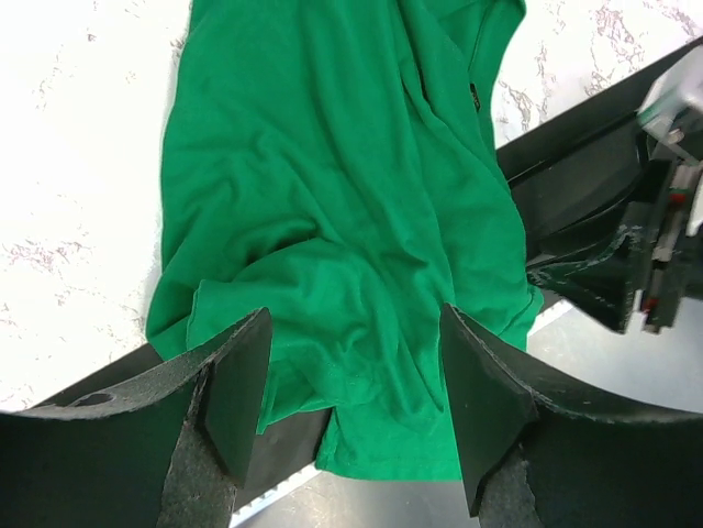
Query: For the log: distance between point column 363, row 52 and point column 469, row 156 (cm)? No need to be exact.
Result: 10 centimeters.
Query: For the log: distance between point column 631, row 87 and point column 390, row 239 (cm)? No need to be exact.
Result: 25 centimeters.
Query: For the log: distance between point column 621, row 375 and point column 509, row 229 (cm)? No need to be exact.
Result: 24 centimeters.
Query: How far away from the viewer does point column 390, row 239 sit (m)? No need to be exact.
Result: 0.29 meters.
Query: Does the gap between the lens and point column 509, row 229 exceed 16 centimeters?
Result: Yes.
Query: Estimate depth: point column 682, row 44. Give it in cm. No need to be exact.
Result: 36 centimeters.
